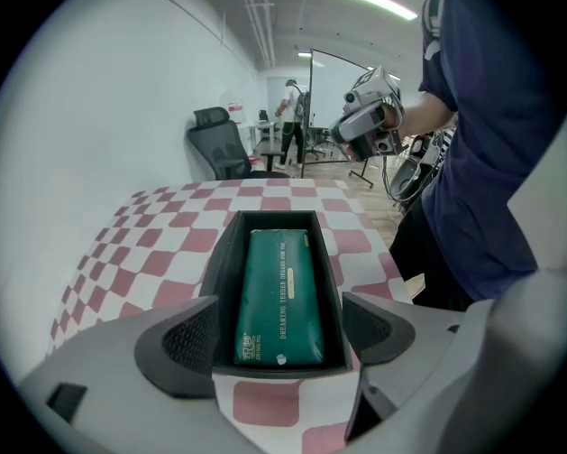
**Seen from the camera, which is farther off, the black rectangular container at (222, 267) or the surface at (271, 328)?**
the black rectangular container at (222, 267)

**The green packet at (277, 293) and the surface at (314, 125): which of them is farther from the lens?**
the surface at (314, 125)

**Is the camera more than 70 centimeters away from the surface at (281, 205)? True or false?**
false

**Which is closest to the camera between the surface at (319, 236) and the surface at (272, 202)?**
the surface at (319, 236)

**Which one is more distant from the lens: the surface at (168, 220) or the surface at (169, 278)?**
the surface at (168, 220)

